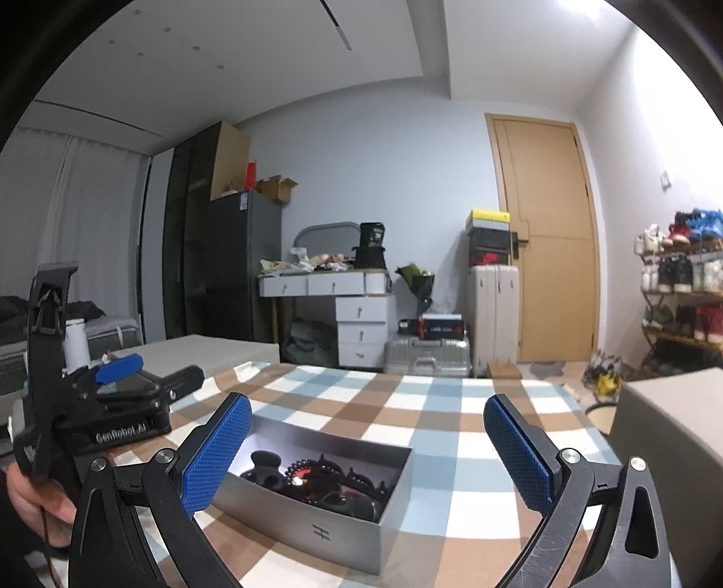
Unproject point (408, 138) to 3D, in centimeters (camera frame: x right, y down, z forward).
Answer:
(33.3, -150.2, 202.2)

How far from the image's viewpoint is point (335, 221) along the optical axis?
7.378ft

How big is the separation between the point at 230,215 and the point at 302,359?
50.61 inches

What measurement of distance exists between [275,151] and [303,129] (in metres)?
0.360

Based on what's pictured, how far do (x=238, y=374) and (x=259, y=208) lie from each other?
184.5 cm

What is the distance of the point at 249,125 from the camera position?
2.386 m

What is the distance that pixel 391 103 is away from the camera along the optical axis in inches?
79.17

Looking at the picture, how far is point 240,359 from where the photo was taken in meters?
0.587

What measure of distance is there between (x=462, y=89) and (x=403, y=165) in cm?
93.0

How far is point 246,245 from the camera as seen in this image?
1.916 meters

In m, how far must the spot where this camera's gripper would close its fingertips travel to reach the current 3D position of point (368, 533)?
0.096

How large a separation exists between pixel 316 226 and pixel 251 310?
0.873 metres

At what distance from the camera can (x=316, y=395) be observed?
0.502 meters

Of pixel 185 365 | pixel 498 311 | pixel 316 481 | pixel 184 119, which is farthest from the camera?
pixel 184 119

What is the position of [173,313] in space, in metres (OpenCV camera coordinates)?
(-1.987, -0.012, 2.323)

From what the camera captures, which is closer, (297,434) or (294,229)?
(297,434)

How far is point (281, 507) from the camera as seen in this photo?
15.2 centimetres

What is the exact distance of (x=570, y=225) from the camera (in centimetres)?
176.3

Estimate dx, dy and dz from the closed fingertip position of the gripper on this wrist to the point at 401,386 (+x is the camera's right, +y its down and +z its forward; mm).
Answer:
(62, 107, 409)

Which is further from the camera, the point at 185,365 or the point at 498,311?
the point at 498,311

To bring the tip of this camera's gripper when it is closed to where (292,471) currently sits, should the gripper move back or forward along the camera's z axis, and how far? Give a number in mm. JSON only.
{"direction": "forward", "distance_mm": 92}

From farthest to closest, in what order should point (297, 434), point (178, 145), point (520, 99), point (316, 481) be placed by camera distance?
point (178, 145) > point (520, 99) > point (297, 434) > point (316, 481)

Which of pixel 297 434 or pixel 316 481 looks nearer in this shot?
pixel 316 481

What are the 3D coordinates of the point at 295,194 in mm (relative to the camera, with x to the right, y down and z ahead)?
(-673, -1099, 2325)

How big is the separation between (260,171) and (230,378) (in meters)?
2.584

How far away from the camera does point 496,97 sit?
1.725 metres

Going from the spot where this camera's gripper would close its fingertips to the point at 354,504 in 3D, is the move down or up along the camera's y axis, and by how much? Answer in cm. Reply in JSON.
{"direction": "down", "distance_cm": 11.5}
